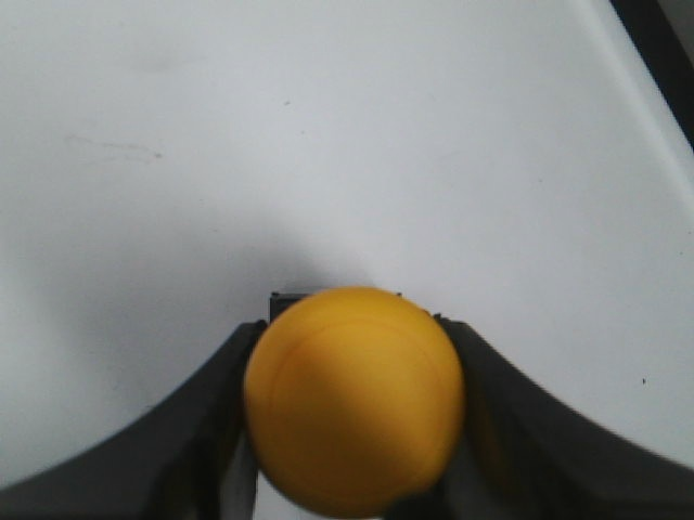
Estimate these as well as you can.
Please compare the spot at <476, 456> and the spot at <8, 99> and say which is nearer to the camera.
The spot at <476, 456>.
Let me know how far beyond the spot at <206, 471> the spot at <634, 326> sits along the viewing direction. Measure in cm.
Approximately 12.5 centimetres.
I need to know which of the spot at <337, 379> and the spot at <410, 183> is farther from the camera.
The spot at <410, 183>.
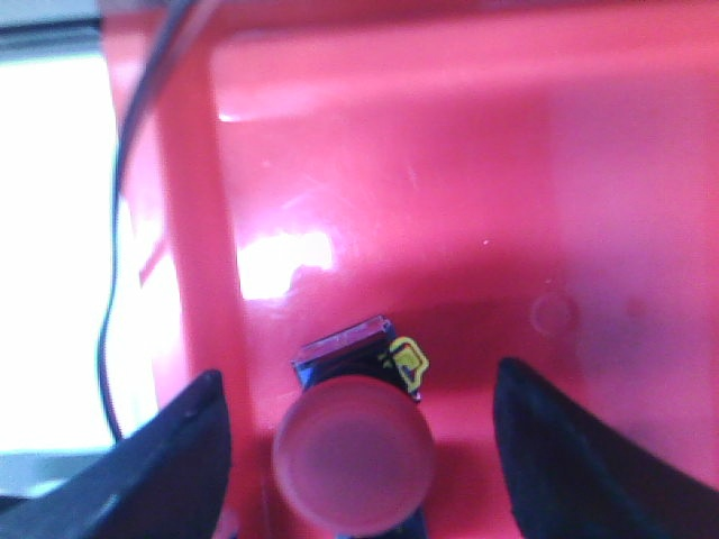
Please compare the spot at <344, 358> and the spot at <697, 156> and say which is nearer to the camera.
The spot at <344, 358>.
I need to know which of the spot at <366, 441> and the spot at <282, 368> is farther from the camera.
The spot at <282, 368>.
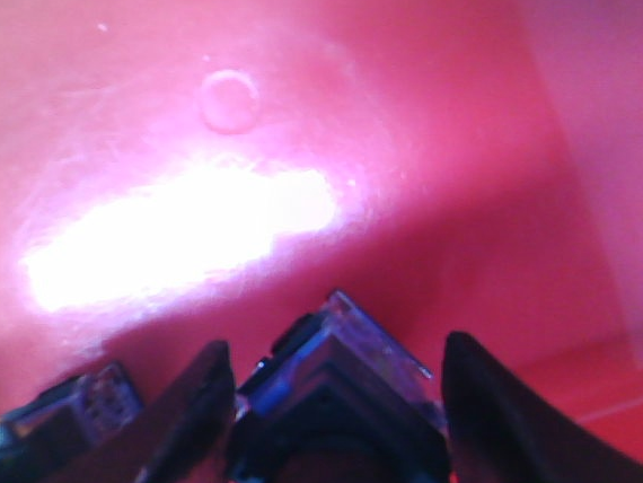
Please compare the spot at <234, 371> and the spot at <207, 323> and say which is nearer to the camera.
The spot at <234, 371>.
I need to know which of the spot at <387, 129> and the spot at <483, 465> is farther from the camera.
The spot at <387, 129>.
